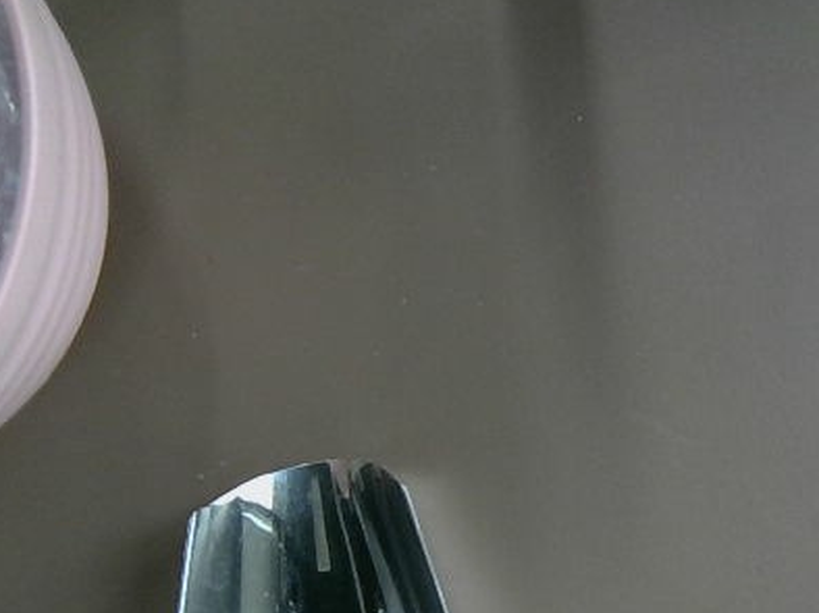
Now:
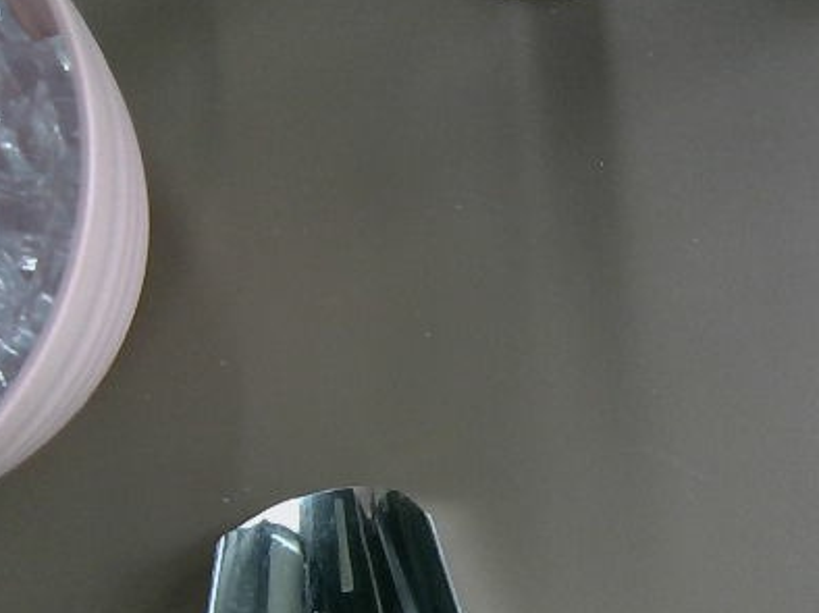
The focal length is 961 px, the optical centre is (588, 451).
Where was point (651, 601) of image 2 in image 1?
[639, 573]
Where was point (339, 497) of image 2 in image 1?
[314, 471]
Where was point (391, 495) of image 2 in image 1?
[367, 468]
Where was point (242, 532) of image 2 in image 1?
[214, 509]
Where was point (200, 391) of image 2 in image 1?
[171, 365]
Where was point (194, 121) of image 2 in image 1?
[158, 86]
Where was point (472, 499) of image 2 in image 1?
[453, 471]
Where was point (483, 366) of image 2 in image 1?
[460, 333]
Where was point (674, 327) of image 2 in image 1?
[658, 288]
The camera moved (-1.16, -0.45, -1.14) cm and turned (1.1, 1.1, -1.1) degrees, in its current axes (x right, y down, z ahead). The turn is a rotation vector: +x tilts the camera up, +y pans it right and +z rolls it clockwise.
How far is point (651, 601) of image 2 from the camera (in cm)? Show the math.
Match in image 1: (639, 573)
Lens distortion: small
Without the rotation = (639, 573) rotated by (-1.1, -1.1, 1.1) degrees = (618, 592)
Disparity in x = 618 - 651 = -33 px
Pixels from centre = 618 - 588 = 30 px
Depth = (focal length * move right - pixels from centre * move ahead) / disparity = (961 * (-1.16) - 30 * (-1.14)) / (-33) = (-1114.76 - (-34.2)) / (-33) = -1080.56 / (-33) = 32.7 cm
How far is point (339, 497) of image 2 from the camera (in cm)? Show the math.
Match in image 1: (314, 471)
Lens distortion: small
Without the rotation = (314, 471) rotated by (-1.1, -1.1, 1.1) degrees = (293, 484)
Disparity in x = 293 - 339 = -46 px
Pixels from centre = 293 - 588 = -295 px
Depth = (focal length * move right - pixels from centre * move ahead) / disparity = (961 * (-1.16) - (-295) * (-1.14)) / (-46) = (-1114.76 - 336.3) / (-46) = -1451.06 / (-46) = 31.5 cm
